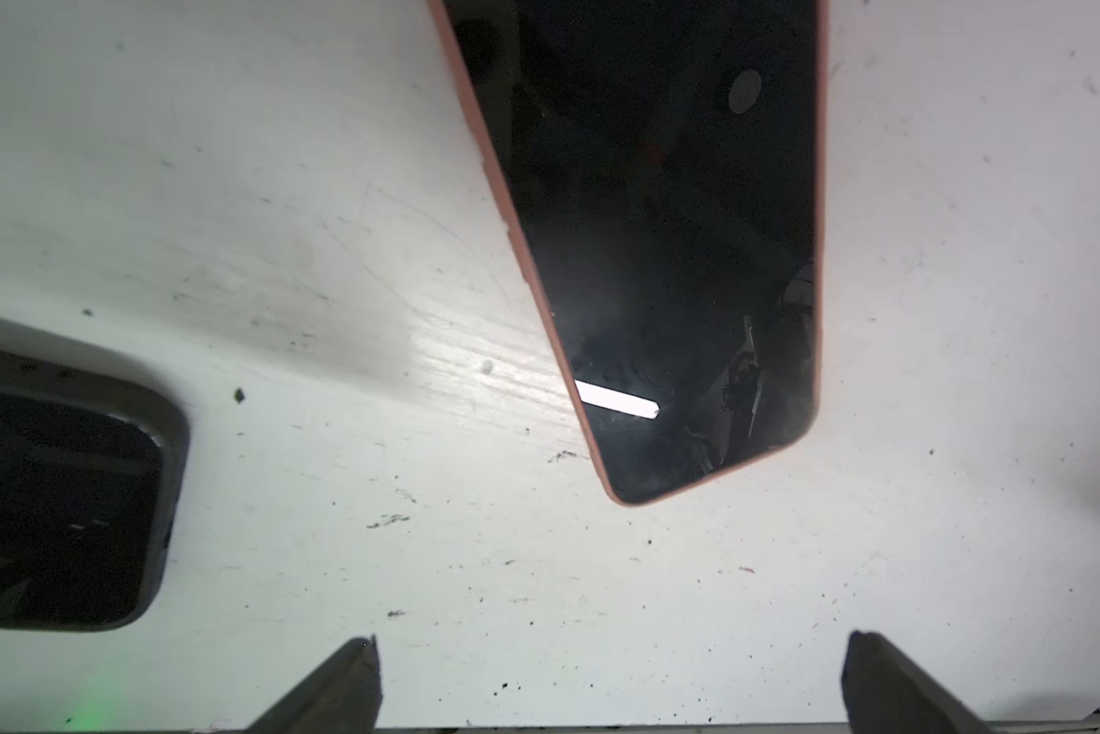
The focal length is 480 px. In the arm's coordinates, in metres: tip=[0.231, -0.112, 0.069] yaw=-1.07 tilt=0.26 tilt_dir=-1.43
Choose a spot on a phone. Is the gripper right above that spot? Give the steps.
Phone: at (641, 82)
Where the gripper would land: (557, 445)
Offset right in the image: about 0.023 m
Offset up in the image: about 0.091 m
Image right, in the arm's axes = (cos(yaw), sin(yaw)) = (cos(-1.07), sin(-1.07)) = (0.480, -0.877)
Image up, in the arm's axes = (-sin(yaw), cos(yaw)) = (0.877, 0.480)
Move = offset right * image right + offset up * image up = 0.023 * (0.480, -0.877) + 0.091 * (0.877, 0.480) = (0.091, 0.024) m
New position = tip + move = (0.231, -0.112) + (0.091, 0.024) = (0.322, -0.088) m
Distance to move = sqrt(0.091^2 + 0.024^2) = 0.094 m
Lined up (within 0.02 m)? 0.094 >= 0.02, so no
